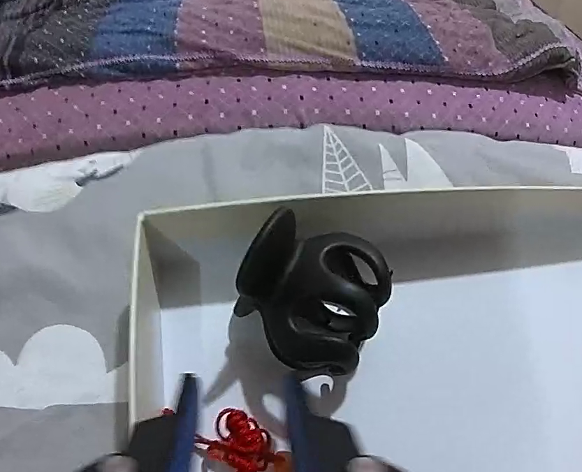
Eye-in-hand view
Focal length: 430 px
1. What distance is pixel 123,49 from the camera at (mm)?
695 mm
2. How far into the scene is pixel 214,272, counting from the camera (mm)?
165 mm
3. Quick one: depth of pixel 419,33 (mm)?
752 mm
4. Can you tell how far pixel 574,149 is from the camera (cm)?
25.3 cm
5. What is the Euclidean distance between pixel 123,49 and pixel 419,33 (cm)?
55.6 cm
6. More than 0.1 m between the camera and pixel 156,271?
yes
